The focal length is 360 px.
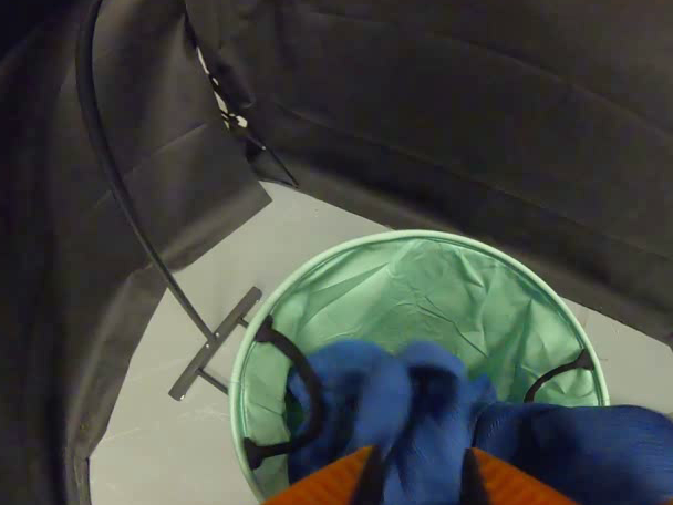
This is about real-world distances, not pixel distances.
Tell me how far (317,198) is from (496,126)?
0.476 metres

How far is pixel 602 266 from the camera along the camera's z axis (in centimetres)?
67.2

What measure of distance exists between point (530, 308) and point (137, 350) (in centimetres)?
77.6

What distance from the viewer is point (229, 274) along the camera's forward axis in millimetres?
772

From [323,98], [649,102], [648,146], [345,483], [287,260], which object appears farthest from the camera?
[287,260]

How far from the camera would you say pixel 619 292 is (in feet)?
2.268

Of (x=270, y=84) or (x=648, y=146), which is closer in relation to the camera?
(x=648, y=146)

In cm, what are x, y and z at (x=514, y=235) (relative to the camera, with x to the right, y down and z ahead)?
(40.1, -5.4, 73.8)

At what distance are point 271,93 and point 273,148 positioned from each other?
16.7cm

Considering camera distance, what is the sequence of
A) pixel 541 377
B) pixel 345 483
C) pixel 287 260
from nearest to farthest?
pixel 345 483 < pixel 541 377 < pixel 287 260

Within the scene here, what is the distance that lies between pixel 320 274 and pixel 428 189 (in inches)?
20.40

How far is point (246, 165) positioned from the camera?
2.675 ft

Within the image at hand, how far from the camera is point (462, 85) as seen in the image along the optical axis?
54.7 cm

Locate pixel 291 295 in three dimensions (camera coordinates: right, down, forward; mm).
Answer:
(-38, 39, 294)

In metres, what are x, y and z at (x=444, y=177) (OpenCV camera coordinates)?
(0.219, -0.185, 0.712)

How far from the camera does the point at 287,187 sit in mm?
923

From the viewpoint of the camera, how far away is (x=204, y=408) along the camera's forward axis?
616mm

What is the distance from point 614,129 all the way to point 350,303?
0.573m

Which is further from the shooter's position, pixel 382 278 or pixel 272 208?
pixel 272 208

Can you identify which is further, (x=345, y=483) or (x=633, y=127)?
(x=633, y=127)

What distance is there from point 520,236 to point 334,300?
57.7 centimetres

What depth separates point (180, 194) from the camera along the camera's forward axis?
0.736m

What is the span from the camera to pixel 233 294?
2.442ft
